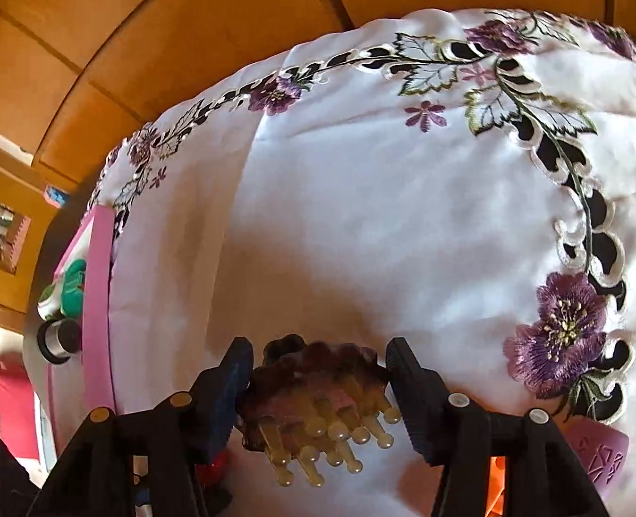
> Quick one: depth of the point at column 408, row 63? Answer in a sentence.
That's 18.2 cm.
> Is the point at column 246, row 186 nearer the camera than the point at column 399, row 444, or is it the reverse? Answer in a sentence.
The point at column 399, row 444 is closer.
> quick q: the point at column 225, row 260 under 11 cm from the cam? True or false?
false
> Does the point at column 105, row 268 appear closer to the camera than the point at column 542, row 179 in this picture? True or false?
false
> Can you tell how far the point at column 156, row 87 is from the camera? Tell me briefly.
35.2 cm.
